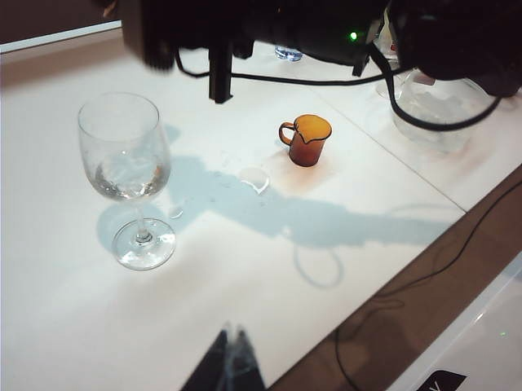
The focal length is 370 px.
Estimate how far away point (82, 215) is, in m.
0.475
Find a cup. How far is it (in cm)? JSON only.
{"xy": [312, 129], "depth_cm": 57.6}
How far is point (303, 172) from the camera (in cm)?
58.0
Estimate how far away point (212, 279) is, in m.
0.446
